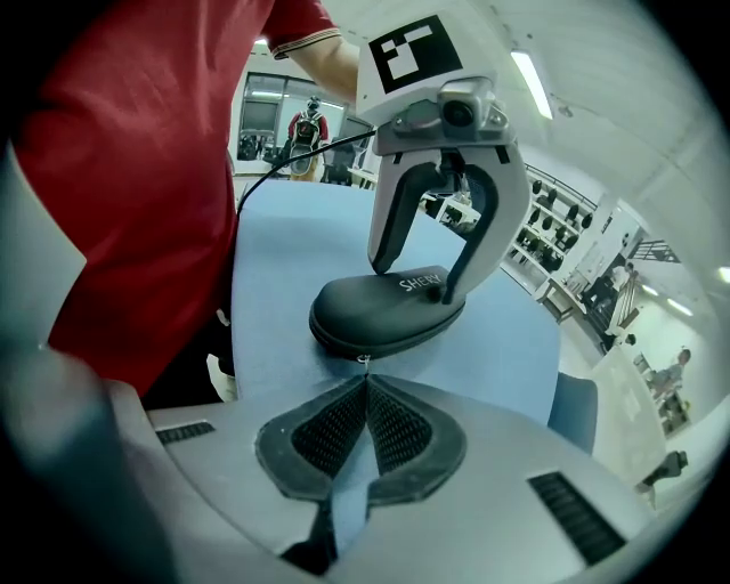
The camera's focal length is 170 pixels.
Prompt: the camera and the counter seen at (x=285, y=245) less than 50 cm apart? Answer yes or no.
Response: Yes.

Prompt: i need the depth for the point at (x=480, y=371)
Give it in cm. Just the number.
Response: 15.8

Prompt: Which sits further from the lens, the point at (x=338, y=424) or the point at (x=302, y=220)?
Response: point at (x=302, y=220)

